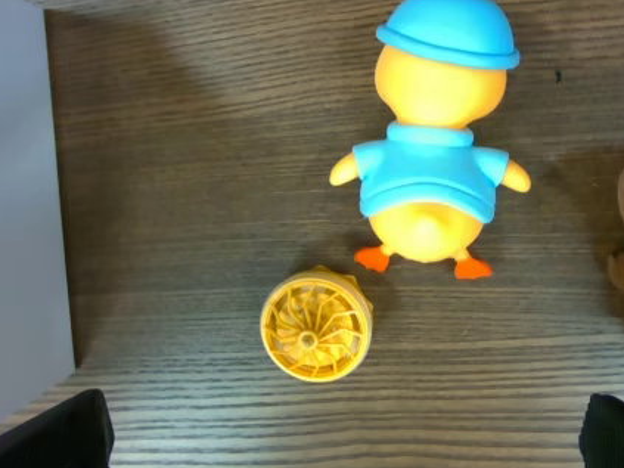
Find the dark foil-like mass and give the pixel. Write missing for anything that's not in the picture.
missing
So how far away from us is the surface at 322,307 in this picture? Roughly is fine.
8 in
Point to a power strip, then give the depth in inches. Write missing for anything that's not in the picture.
missing
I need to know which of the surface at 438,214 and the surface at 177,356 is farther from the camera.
The surface at 177,356
